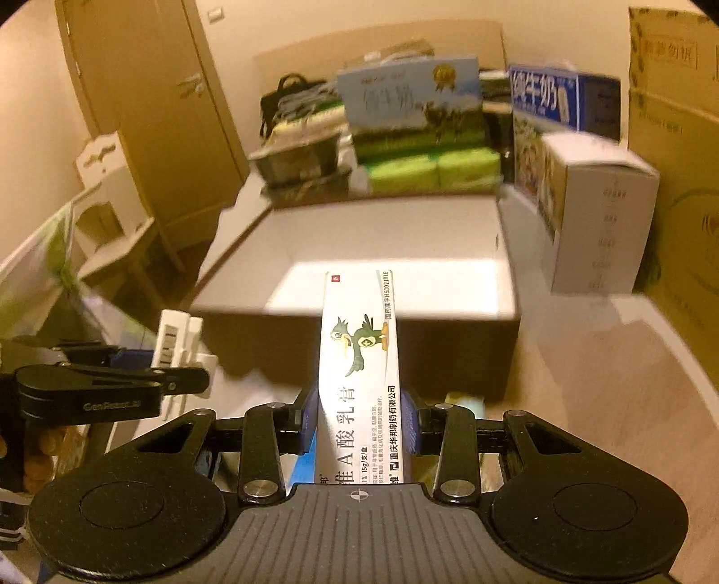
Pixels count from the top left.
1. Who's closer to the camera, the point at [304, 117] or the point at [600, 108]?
point at [600, 108]
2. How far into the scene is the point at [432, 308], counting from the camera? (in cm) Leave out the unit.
42.8
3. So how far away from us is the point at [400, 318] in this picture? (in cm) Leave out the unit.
25.9
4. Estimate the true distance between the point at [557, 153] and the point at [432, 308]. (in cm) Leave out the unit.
25.4
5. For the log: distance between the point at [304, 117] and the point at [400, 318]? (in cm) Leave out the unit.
111.5
